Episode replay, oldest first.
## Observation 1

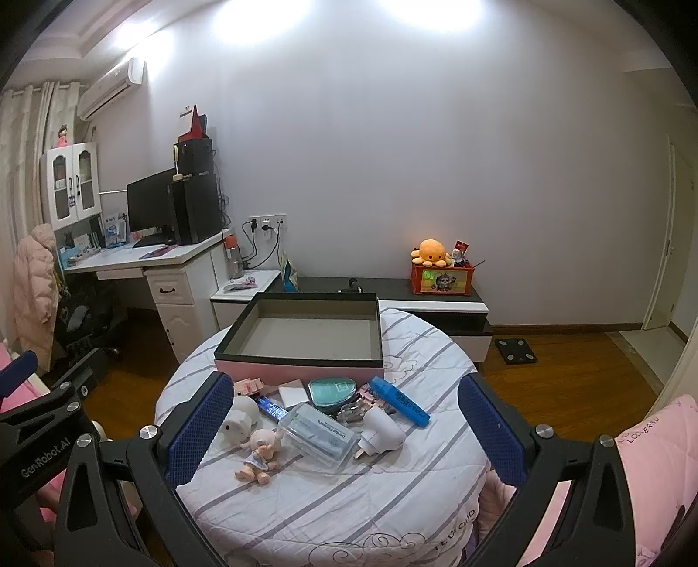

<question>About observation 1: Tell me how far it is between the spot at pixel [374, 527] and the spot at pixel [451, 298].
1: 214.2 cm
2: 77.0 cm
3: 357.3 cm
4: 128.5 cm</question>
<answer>4</answer>
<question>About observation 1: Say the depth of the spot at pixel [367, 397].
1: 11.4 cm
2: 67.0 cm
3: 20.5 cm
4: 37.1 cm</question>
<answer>4</answer>
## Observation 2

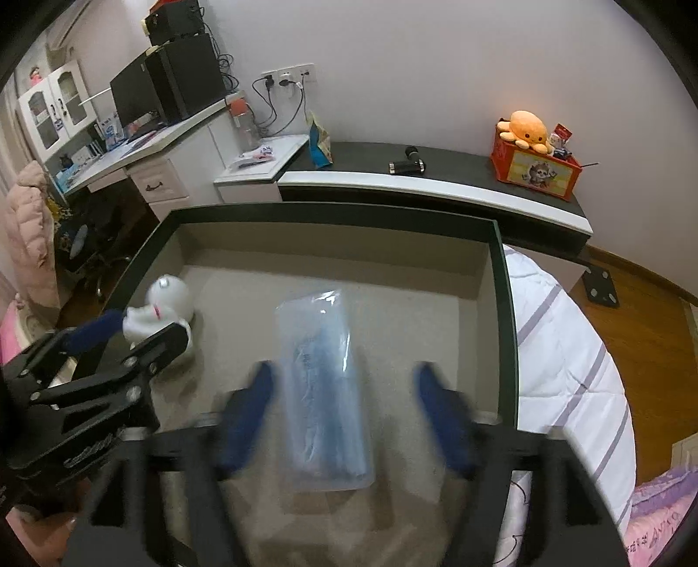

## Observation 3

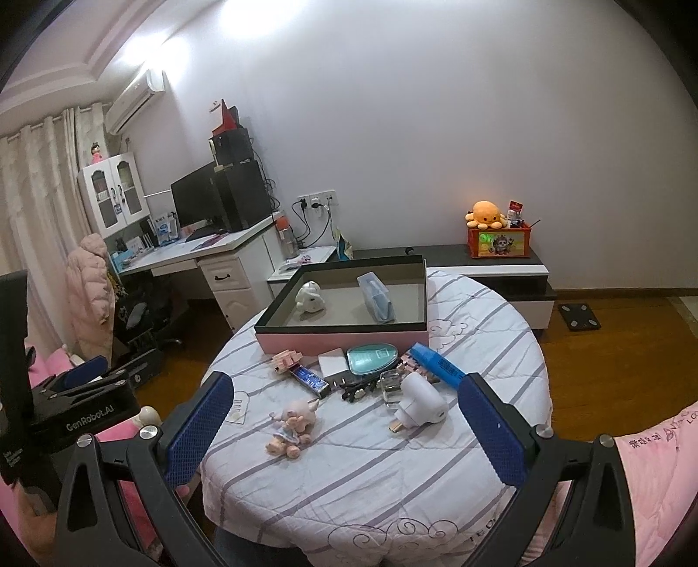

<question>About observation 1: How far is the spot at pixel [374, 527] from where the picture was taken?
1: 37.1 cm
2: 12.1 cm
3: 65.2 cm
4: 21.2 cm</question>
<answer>4</answer>
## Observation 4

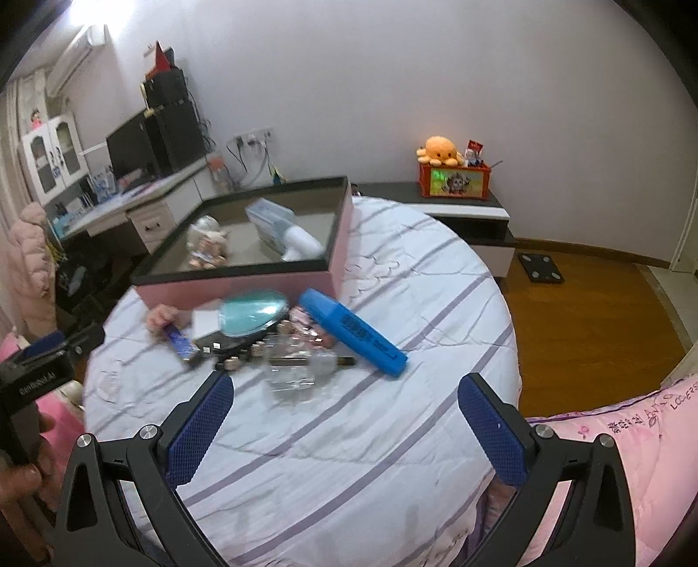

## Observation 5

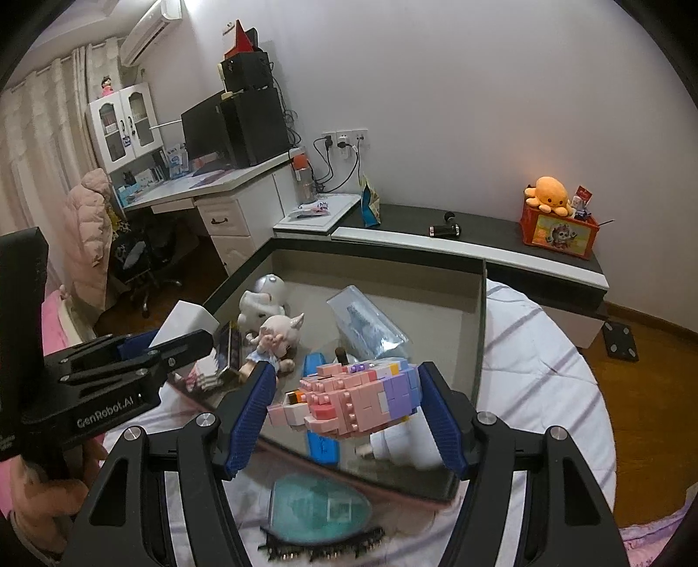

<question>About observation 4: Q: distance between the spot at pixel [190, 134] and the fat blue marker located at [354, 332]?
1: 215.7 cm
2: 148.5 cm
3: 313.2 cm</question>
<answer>2</answer>
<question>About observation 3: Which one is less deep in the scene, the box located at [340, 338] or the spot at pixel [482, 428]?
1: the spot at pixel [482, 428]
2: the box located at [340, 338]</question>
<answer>1</answer>
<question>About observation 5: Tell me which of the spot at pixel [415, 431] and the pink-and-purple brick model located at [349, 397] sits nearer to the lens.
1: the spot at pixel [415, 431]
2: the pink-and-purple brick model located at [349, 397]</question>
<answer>2</answer>
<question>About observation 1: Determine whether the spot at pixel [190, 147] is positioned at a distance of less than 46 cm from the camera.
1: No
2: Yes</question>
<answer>1</answer>
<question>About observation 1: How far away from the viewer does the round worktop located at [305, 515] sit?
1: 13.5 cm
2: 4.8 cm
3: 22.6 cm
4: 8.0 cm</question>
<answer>3</answer>
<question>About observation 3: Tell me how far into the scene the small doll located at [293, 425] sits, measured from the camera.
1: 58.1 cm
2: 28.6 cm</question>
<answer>2</answer>
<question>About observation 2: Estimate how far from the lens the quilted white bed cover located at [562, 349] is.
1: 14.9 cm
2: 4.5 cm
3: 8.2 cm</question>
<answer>1</answer>
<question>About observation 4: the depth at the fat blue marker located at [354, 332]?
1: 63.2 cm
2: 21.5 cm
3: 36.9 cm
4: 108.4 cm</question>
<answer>2</answer>
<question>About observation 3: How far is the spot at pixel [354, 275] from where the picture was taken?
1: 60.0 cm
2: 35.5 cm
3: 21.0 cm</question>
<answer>1</answer>
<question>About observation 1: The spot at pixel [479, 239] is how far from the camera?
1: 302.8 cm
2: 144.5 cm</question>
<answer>2</answer>
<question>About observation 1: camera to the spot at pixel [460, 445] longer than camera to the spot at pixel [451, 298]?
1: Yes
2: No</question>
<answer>2</answer>
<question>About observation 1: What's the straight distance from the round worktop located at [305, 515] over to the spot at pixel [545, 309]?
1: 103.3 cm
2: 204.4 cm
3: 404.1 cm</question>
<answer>2</answer>
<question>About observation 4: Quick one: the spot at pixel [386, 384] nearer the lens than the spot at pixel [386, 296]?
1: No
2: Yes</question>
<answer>2</answer>
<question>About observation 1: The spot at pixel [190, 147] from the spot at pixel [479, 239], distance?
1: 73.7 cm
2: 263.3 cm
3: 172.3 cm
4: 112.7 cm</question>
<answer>3</answer>
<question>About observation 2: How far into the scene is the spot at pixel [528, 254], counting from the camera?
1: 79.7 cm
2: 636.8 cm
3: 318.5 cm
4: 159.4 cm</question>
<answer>1</answer>
